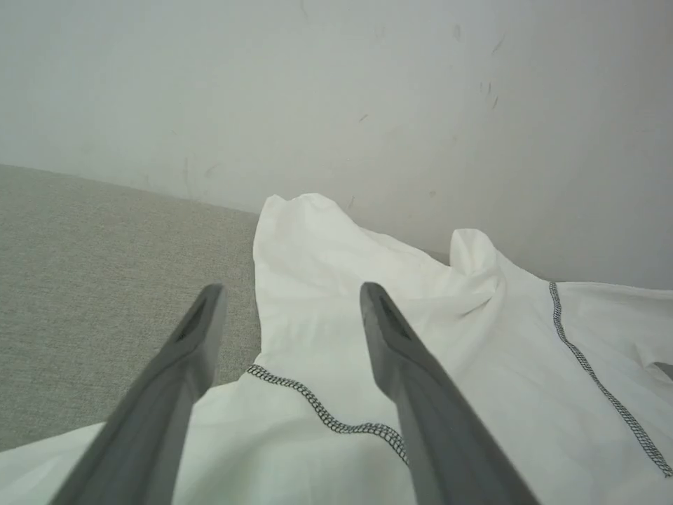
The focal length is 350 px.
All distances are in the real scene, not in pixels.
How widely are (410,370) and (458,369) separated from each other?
0.651 ft

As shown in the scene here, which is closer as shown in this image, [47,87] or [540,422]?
[540,422]

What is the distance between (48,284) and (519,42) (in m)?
0.587

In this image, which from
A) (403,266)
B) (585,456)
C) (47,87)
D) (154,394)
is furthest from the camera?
(47,87)

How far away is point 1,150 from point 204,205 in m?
0.352

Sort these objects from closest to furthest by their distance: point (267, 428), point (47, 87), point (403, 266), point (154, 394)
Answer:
point (154, 394)
point (267, 428)
point (403, 266)
point (47, 87)

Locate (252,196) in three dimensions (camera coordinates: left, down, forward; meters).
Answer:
(0.133, -0.088, 0.535)

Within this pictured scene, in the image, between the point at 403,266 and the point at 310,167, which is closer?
the point at 403,266

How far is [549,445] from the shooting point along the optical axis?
0.229m

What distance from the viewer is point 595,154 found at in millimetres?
576

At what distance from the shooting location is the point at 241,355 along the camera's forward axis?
0.673ft

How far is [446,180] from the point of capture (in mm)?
567

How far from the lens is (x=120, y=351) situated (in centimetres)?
18.2

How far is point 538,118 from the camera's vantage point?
0.529m

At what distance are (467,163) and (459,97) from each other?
0.106 meters

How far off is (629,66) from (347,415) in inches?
24.80

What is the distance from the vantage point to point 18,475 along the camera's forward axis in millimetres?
123

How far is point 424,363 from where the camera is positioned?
77 mm

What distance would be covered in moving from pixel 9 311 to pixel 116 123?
1.184ft

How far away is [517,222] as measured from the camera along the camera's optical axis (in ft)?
2.076

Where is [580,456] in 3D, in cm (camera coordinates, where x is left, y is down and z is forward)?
(-15.5, 13.1, 23.0)

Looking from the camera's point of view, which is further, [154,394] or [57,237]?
[57,237]

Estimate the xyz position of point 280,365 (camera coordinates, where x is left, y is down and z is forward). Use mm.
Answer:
(34, 68, 208)
